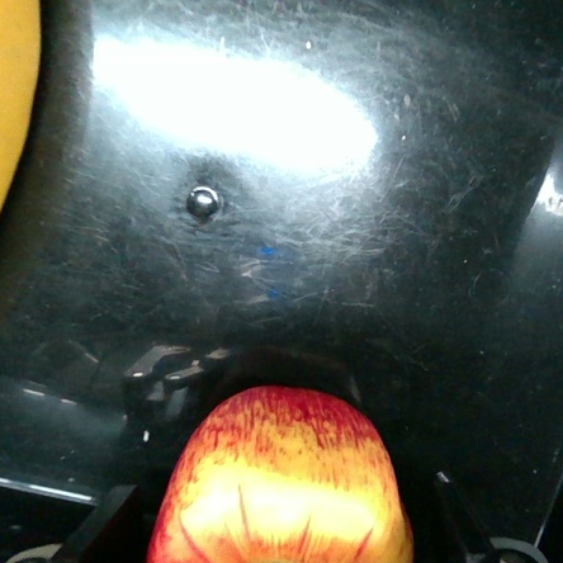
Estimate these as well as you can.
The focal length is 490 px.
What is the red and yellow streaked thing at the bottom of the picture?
An apple, possibly artificial
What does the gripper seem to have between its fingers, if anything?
A red and yellow apple
How far off is the apple at [278, 493] from the hand's fingertips?
Approximately 6.3 cm.
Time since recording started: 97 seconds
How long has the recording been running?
The recording has been running for 97 seconds.
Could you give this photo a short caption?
Wrist view above a shiny black surface
